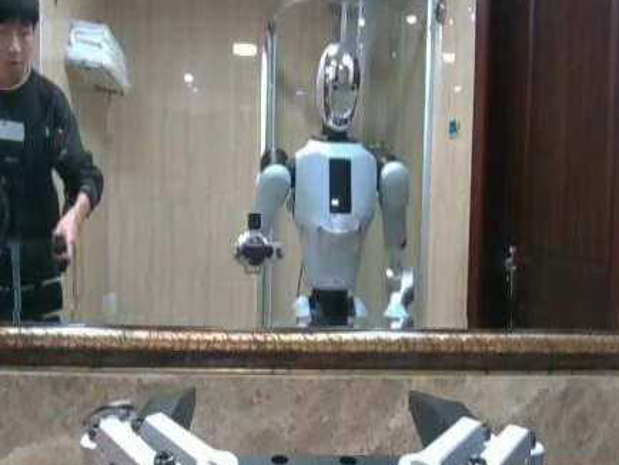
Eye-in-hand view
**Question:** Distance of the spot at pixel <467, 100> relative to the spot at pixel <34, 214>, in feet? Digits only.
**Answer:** 5.9

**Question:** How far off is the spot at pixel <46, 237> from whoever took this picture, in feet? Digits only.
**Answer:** 4.8

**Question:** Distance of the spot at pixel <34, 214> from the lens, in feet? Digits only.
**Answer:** 4.7

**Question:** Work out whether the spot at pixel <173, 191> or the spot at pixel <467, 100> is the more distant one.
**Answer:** spot at pixel <173, 191>

